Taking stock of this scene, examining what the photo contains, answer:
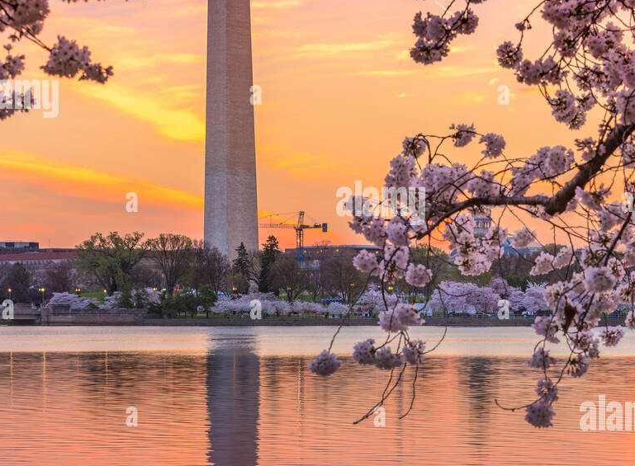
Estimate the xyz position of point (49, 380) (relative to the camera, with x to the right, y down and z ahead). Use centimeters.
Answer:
(-716, 396, 3146)

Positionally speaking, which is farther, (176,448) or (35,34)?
(176,448)

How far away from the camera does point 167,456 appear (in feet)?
54.0

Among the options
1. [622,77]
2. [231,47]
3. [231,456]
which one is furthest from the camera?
[231,47]

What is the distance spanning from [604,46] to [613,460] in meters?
9.60

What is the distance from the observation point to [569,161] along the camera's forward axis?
7.71m

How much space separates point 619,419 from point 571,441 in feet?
12.5

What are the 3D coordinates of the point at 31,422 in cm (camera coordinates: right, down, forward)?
(-503, 335, 2072)

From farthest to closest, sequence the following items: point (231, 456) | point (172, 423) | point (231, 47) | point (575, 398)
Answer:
point (231, 47) > point (575, 398) > point (172, 423) > point (231, 456)

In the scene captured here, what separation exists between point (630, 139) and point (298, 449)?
35.6 feet

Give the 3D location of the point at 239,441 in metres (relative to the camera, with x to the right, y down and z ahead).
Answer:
(-1.22, 3.25, 18.10)

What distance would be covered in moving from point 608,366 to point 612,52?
1260 inches

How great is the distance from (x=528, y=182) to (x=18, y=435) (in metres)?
13.1

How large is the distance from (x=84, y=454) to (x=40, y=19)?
10.7 meters

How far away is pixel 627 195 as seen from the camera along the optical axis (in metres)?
7.36

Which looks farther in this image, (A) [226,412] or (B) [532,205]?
(A) [226,412]

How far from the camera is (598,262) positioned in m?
7.22

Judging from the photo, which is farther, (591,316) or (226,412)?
(226,412)

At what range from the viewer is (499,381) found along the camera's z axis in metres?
30.2

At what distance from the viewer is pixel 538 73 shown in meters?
8.01

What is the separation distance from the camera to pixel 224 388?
2861 centimetres

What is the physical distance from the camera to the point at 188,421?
2106 centimetres

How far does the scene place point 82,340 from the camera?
67.5 m
